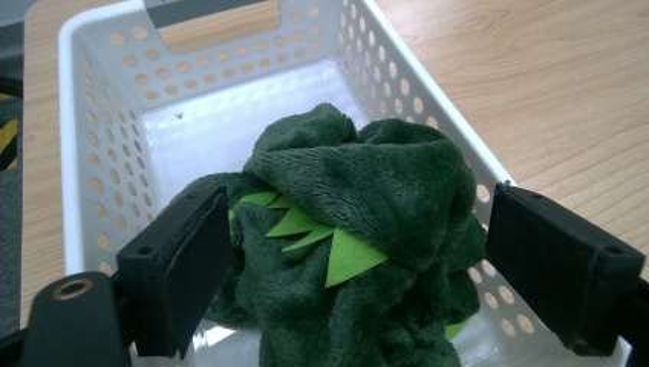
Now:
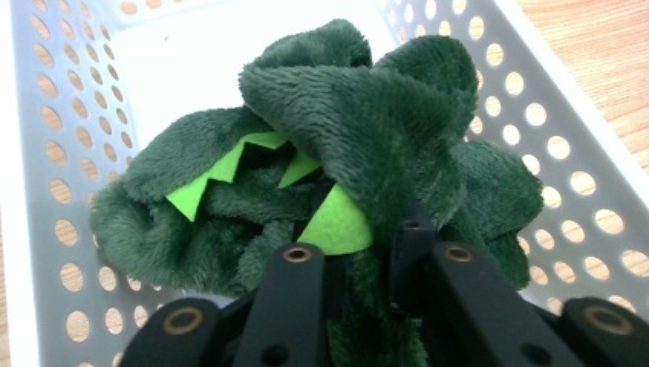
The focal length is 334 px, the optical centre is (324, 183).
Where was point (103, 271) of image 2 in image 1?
hidden
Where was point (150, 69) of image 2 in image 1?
[167, 141]
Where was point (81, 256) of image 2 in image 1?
hidden
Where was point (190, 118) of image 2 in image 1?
[202, 181]
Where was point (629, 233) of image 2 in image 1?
hidden
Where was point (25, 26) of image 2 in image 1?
[83, 120]
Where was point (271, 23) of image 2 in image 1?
[265, 101]
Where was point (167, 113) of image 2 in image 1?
[180, 177]
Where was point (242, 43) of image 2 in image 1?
[242, 118]
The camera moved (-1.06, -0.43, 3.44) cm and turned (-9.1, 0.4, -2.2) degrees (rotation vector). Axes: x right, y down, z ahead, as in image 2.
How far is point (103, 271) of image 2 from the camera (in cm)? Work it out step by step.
Same point in image 1: hidden, so can't triangulate
Depth ≈ 11.1 cm
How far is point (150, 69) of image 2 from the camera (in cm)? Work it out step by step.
Same point in image 1: (167, 141)
Lens distortion: small
With the camera's turn undone = (167, 141) rotated by (9.1, -0.4, 2.2) degrees = (161, 79)
Parallax in x = 161 - 150 = 11 px
Pixels from centre = 161 - 324 = -163 px
Depth = (focal length × move right - pixels from centre × move ahead) / parallax = (334 × (-1.06) - (-163) × 3.44) / 11 = (-354.04 - (-560.72)) / 11 = 206.68 / 11 = 18.8 cm
